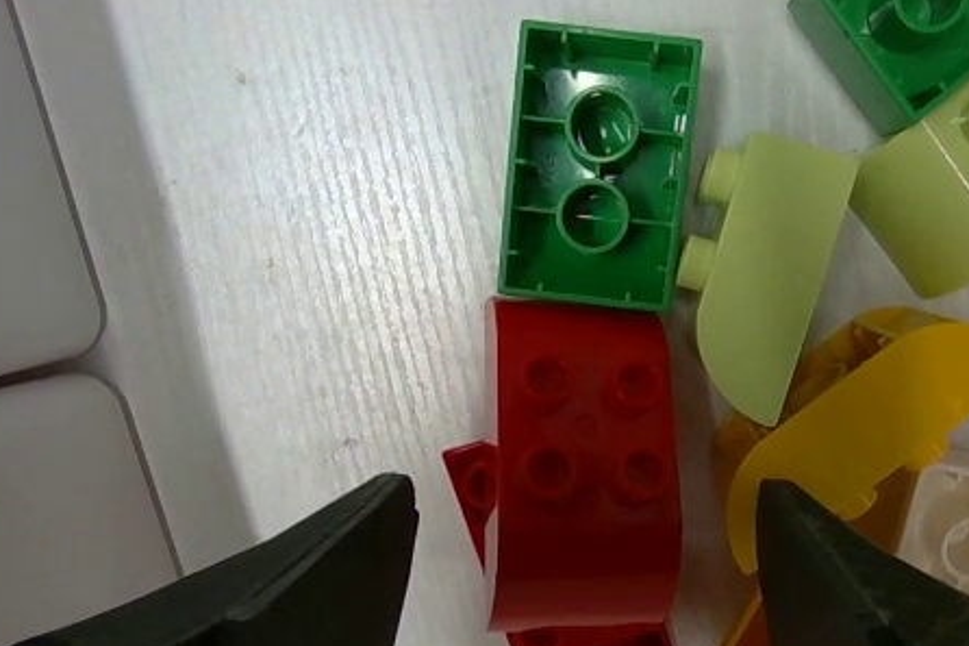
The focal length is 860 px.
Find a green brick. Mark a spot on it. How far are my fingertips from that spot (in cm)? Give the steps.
Where the fingertips would meet: pixel (580, 500), depth: about 14.9 cm
Green brick: pixel (607, 96), depth: about 15.1 cm
Forward = object depth - fingertip depth = 15.1 - 14.9 = 0.2 cm
Right of the fingertips: about 0.5 cm
Down from the fingertips: about -7.1 cm
Total distance = sqrt(forward^2 + right^2 + down^2) = sqrt(0.2^2 + 0.5^2 + (-7.1)^2) = 7.1 cm
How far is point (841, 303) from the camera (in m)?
0.177
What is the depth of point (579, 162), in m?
0.155
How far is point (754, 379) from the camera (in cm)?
14.8
